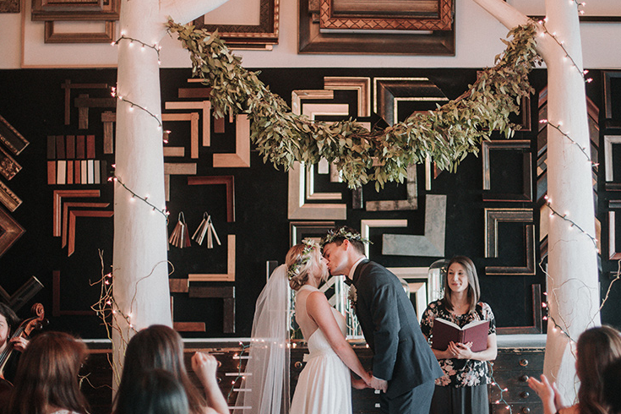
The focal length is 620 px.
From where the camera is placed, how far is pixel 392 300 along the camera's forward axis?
326 centimetres

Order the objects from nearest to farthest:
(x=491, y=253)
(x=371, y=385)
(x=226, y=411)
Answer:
(x=226, y=411) → (x=371, y=385) → (x=491, y=253)

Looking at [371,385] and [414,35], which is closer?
[371,385]

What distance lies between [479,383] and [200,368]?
195 cm

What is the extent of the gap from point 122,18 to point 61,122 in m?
1.54

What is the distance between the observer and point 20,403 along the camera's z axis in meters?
2.10

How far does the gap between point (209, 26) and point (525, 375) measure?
327cm

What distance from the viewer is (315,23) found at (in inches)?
179

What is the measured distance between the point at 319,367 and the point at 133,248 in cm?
116

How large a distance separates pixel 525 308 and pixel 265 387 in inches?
79.4

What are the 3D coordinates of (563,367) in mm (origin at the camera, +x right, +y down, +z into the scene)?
(1374, 872, 3341)

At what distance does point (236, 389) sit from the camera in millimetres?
3905

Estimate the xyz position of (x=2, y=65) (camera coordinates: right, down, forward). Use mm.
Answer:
(-2267, -1044, 4664)

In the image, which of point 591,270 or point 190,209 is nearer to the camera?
point 591,270

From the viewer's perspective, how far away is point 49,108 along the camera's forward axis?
462 cm

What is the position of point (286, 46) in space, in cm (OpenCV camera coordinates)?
(-17, -119, 459)

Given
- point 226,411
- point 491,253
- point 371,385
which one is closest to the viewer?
point 226,411

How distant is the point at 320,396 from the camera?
131 inches

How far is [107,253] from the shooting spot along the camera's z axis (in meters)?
4.59

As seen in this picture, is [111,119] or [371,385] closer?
[371,385]

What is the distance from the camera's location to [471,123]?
12.1ft

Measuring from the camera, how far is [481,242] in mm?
4507

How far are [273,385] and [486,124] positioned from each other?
2043 mm
